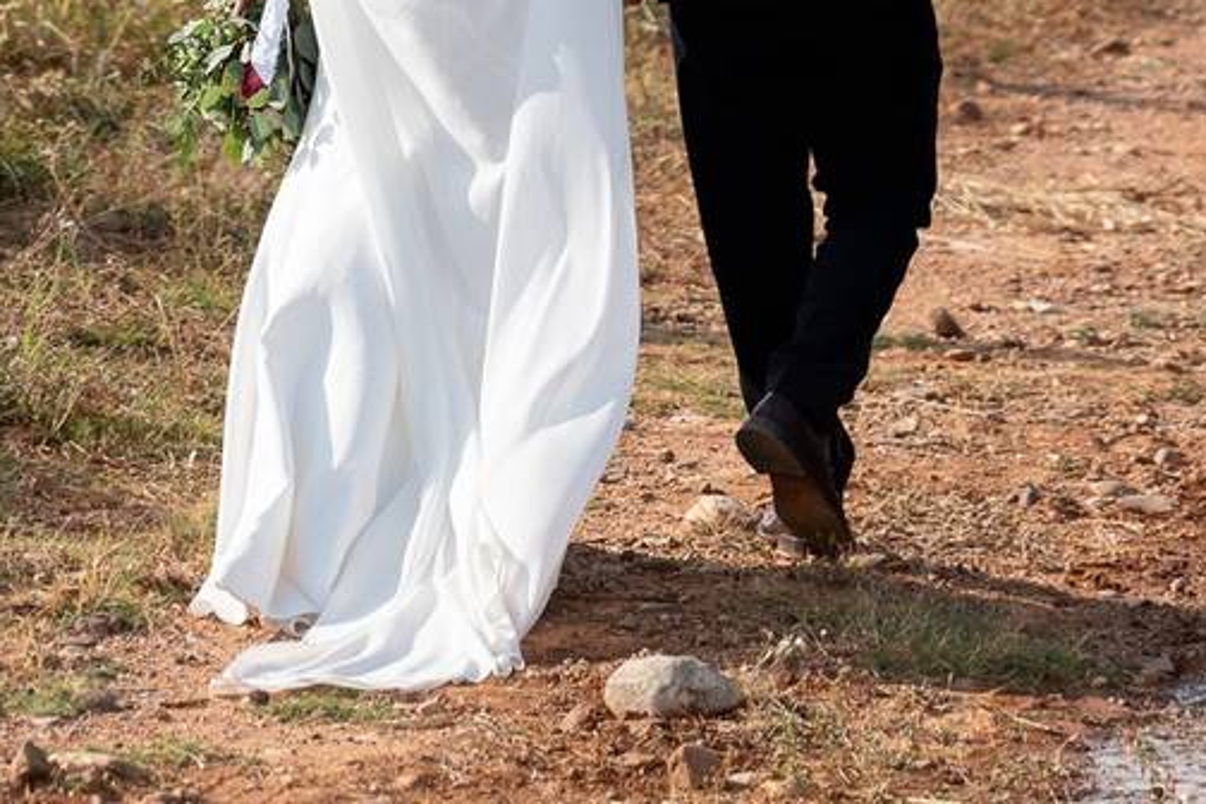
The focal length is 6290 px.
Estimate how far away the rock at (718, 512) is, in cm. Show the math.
Endpoints: (680, 519), (756, 519)
Physical span ≈ 12.2 cm
Span in pixels = 756 - 680 = 76 px
Depth = focal length * physical span / span in pixels = 6290 * 12.2 / 76 = 1009.7 cm
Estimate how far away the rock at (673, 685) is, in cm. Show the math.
Endpoints: (601, 693), (744, 692)
Physical span ≈ 18.8 cm
Span in pixels = sqrt((744 - 601)^2 + (693 - 692)^2) = 143 px
Depth = focal length * physical span / span in pixels = 6290 * 18.8 / 143 = 826.9 cm
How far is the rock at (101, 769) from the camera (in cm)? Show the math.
Endpoints: (56, 775), (149, 777)
Physical span ≈ 11.5 cm
Span in pixels = sqrt((149 - 56)^2 + (777 - 775)^2) = 93 px
Depth = focal length * physical span / span in pixels = 6290 * 11.5 / 93 = 777.8 cm
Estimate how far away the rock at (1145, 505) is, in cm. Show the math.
Endpoints: (1113, 503), (1177, 503)
Physical span ≈ 10.8 cm
Span in pixels = 1177 - 1113 = 64 px
Depth = focal length * physical span / span in pixels = 6290 * 10.8 / 64 = 1061.4 cm
